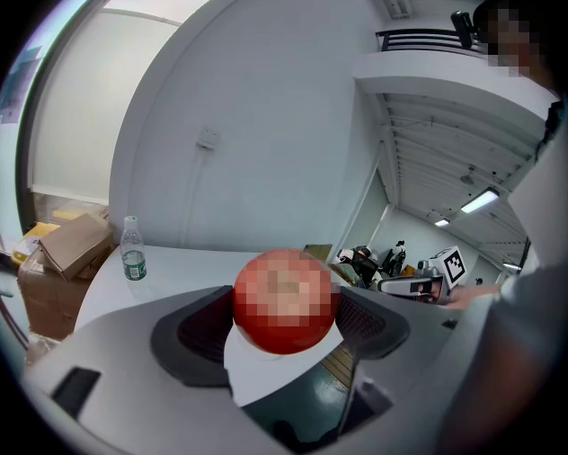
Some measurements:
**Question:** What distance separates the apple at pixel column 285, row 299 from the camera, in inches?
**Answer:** Roughly 3 inches.

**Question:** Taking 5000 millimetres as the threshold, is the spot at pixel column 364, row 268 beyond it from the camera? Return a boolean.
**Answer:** False

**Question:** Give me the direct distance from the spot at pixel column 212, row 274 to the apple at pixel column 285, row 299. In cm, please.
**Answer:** Roughly 51 centimetres.

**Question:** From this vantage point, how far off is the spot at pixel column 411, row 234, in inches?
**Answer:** Roughly 159 inches.

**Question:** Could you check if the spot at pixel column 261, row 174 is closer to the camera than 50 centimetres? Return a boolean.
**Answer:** False

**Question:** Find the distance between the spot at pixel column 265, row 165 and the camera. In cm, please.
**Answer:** Roughly 70 centimetres.

